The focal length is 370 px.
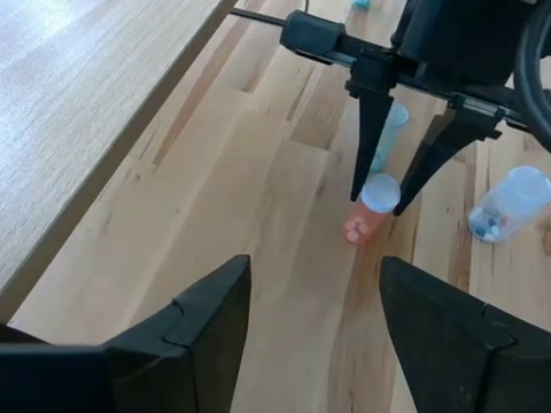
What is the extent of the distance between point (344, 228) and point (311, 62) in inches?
8.07

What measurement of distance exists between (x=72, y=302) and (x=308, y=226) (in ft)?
0.578

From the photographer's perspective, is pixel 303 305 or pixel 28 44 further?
pixel 303 305

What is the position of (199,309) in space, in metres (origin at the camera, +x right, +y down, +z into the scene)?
(-0.015, 0.020, 0.071)

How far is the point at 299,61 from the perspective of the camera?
1.315 feet

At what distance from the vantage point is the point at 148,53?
0.172m

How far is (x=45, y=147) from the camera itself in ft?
0.464

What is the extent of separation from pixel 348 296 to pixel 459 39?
0.573ft

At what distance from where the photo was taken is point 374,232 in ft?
0.961

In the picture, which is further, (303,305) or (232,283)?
(303,305)

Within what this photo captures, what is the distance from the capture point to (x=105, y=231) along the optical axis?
28.6 cm

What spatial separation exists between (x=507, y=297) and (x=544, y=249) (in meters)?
0.060

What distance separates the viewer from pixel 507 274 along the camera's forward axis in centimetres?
27.8

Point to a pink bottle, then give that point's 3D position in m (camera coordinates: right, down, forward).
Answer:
[365, 215], at (0.064, 0.006, 0.262)

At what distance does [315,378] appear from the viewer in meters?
0.237

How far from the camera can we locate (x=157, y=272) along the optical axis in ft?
0.887

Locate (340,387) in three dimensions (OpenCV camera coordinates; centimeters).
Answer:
(4.2, 11.6, 23.4)

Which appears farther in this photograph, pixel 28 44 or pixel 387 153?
pixel 387 153
